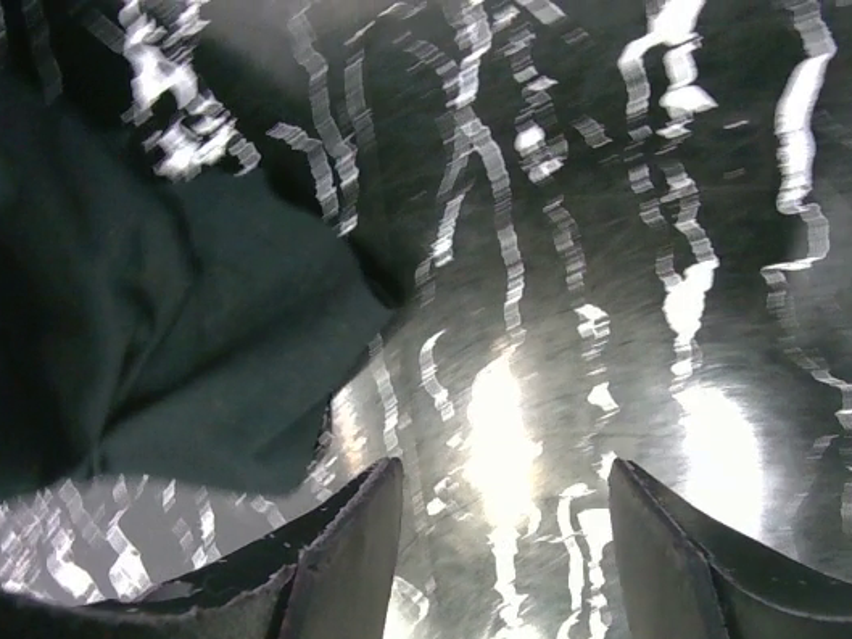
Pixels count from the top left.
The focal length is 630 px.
How deep is the black cloth at pixel (179, 322) relative to the fingertips, in the gripper's pointing direction (metres)? Number only.
0.133
Is the black cloth at pixel (179, 322) on the left or right of the gripper as seen in the photo?
left
